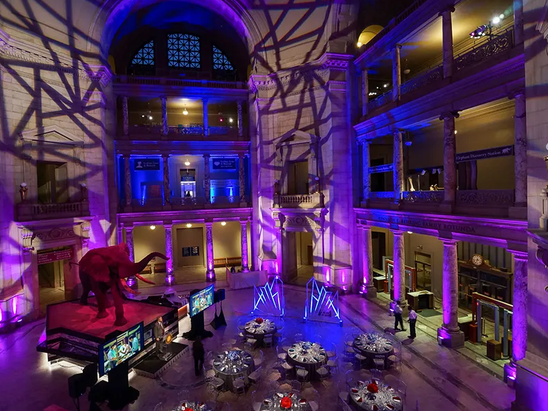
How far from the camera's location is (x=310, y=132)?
1902cm

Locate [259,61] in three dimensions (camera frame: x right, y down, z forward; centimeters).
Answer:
(-97, -916, 1982)

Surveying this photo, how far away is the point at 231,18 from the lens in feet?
67.8

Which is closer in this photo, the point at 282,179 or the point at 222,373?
the point at 222,373

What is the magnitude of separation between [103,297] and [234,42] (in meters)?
20.1

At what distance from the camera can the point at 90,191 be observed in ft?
56.6

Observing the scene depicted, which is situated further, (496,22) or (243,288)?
(243,288)

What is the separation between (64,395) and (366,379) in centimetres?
922

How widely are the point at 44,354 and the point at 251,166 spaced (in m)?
15.2

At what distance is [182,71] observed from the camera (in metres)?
22.9

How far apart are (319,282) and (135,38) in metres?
21.1

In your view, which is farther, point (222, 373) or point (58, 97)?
point (58, 97)

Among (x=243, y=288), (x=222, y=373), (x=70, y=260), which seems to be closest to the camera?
(x=222, y=373)

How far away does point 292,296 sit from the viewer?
18.4 m

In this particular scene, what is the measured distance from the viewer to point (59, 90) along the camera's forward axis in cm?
1601

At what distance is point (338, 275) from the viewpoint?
18355 millimetres

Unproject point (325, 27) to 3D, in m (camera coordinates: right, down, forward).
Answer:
(2.93, -10.23, 18.14)

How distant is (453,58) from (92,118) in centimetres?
1795

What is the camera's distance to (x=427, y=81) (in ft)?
44.5

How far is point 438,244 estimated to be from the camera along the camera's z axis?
699 inches

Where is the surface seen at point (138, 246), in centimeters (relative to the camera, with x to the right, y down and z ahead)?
(-1047, 317, 2369)

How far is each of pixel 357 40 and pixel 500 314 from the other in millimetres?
15646

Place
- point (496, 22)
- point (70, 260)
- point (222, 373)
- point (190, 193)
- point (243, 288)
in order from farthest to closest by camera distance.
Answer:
point (190, 193) > point (243, 288) > point (70, 260) > point (496, 22) > point (222, 373)
